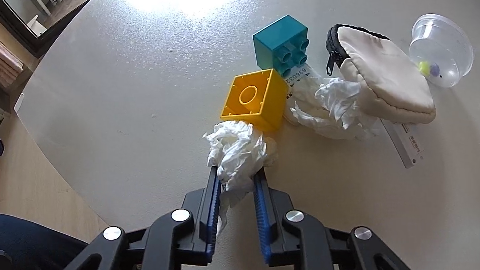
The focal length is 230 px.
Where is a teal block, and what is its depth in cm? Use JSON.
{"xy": [281, 45], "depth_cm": 12.5}
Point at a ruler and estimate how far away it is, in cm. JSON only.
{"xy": [405, 143], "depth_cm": 11.6}
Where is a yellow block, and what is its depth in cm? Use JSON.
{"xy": [255, 99], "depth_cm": 12.7}
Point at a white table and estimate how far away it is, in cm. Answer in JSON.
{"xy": [162, 57], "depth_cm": 19.8}
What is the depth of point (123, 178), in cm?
15.3
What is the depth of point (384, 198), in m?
0.112
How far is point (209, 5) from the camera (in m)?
0.221
